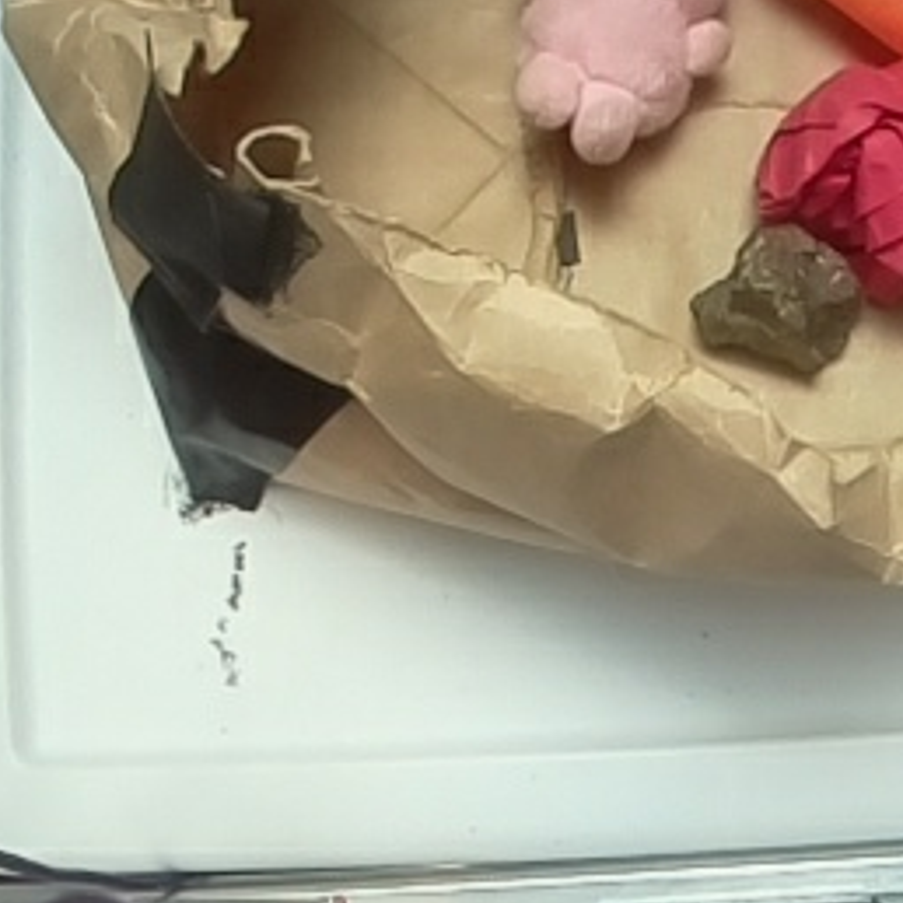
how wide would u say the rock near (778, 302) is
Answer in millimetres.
34 mm
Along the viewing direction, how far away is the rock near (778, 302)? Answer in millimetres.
278 mm
